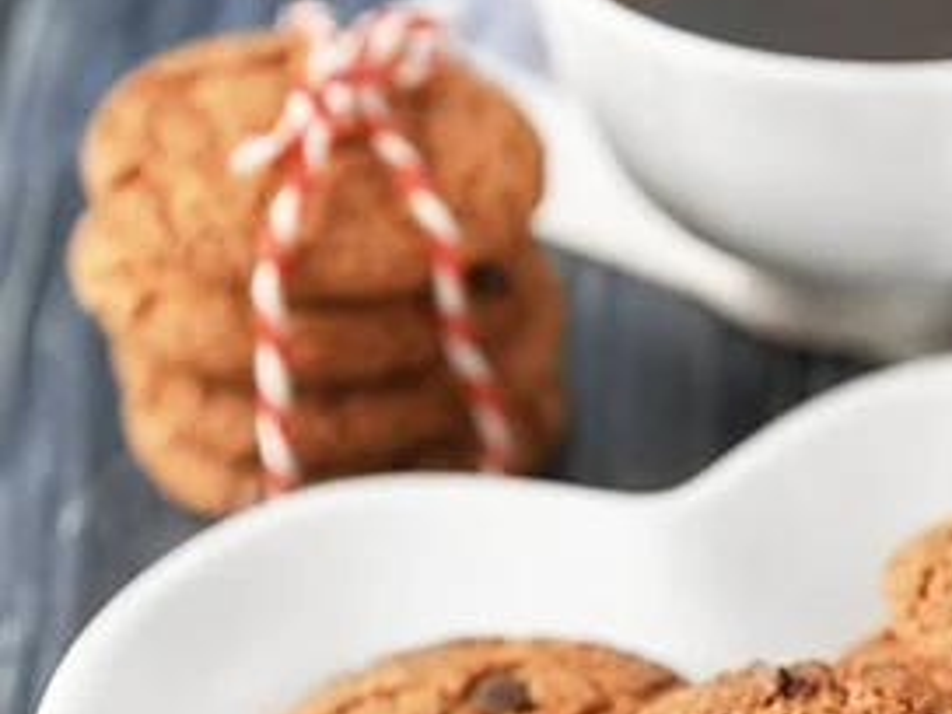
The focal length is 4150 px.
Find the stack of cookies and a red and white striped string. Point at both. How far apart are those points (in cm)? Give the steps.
Stack of cookies: at (334, 274), depth ≈ 52.0 cm
Red and white striped string: at (302, 159), depth ≈ 52.2 cm
Offset in the image plane ≈ 1.5 cm
Depth offset = 52.2 − 52.0 = 0.2 cm
Distance = √(offset in the image plane² + depth offset²) = √(1.5² + 0.2²) = 1.5 cm
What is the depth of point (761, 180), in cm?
54.5
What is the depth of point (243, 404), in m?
0.540
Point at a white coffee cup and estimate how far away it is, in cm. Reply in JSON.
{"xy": [831, 117], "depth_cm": 53.0}
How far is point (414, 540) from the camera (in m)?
0.511
